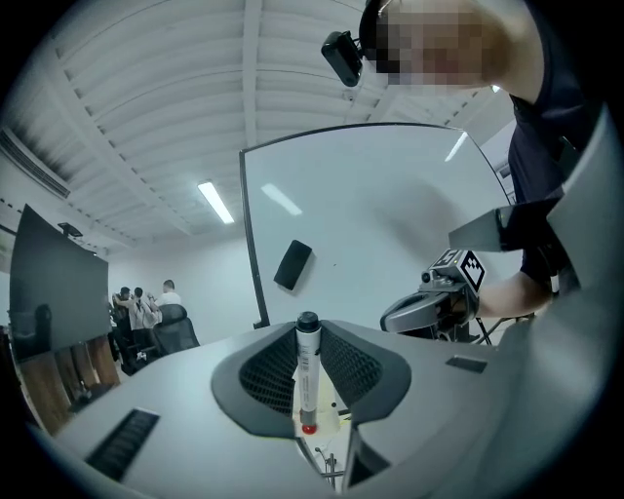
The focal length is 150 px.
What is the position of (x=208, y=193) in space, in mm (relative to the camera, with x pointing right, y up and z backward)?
(-1324, 703, -1638)

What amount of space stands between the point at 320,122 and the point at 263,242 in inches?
75.59

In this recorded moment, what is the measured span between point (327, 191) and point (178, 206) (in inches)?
121.92

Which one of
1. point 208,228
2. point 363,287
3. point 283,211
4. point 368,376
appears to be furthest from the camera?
point 208,228

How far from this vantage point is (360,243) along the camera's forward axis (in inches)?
14.31

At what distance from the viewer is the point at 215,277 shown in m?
2.891

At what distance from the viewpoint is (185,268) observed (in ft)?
9.069

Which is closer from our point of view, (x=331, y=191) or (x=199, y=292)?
(x=331, y=191)

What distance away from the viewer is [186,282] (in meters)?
2.690

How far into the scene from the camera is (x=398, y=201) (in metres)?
0.382

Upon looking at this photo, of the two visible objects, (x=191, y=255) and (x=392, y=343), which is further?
(x=191, y=255)

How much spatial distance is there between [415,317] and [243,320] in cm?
339.9

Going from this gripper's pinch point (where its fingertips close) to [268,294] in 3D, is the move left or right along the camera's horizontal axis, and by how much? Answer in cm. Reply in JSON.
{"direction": "left", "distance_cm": 11.0}

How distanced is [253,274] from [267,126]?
6.020 feet

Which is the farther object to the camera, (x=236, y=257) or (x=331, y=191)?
(x=236, y=257)

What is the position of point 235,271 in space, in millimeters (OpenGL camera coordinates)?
(-1634, -541, -3024)

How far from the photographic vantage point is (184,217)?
2558mm

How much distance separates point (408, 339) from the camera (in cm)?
6.6

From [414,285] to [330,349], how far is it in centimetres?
35.9

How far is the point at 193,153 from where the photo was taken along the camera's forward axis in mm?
1355

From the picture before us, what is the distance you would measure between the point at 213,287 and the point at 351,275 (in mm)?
3414

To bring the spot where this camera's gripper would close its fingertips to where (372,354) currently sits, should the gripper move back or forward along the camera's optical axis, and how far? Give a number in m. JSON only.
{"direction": "back", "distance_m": 0.049}

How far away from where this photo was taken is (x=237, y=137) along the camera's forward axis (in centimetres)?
141.1

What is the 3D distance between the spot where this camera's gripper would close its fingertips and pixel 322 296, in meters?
0.242

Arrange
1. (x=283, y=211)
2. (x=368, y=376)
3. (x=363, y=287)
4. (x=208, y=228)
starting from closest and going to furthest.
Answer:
(x=368, y=376)
(x=363, y=287)
(x=283, y=211)
(x=208, y=228)

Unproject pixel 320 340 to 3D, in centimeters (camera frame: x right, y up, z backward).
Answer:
(0.8, -7.0, -9.9)

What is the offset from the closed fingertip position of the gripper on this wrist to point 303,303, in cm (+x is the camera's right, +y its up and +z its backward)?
(-2.2, -8.3, -23.0)
